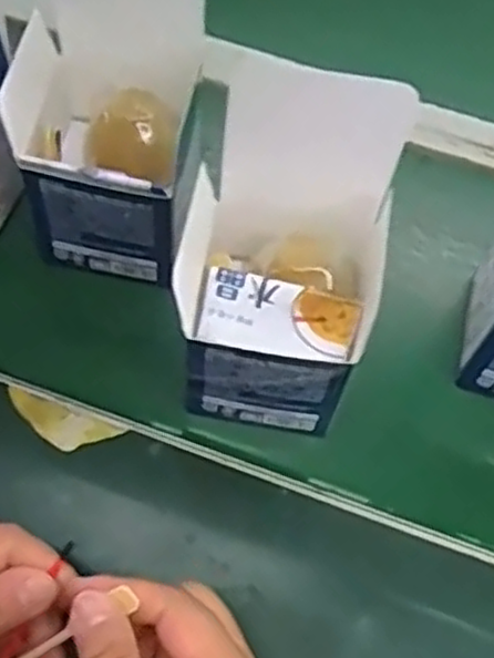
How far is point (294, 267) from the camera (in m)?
0.353
